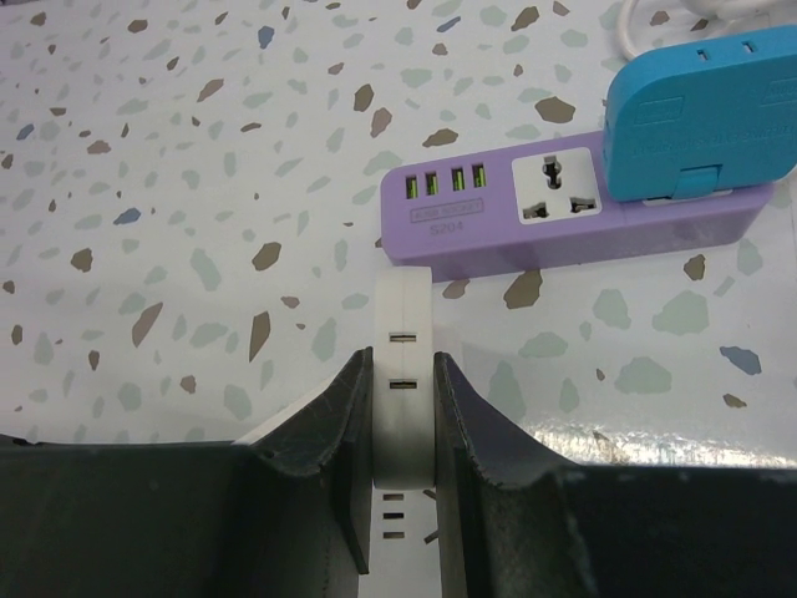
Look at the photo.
The vertical direction in the picture that takes the blue adapter to the purple power strip is down.
In terms of distance from the viewer, the purple power strip is, compared with the charger, farther.
The side of the image the purple power strip must move toward to reach the blue adapter is the right.
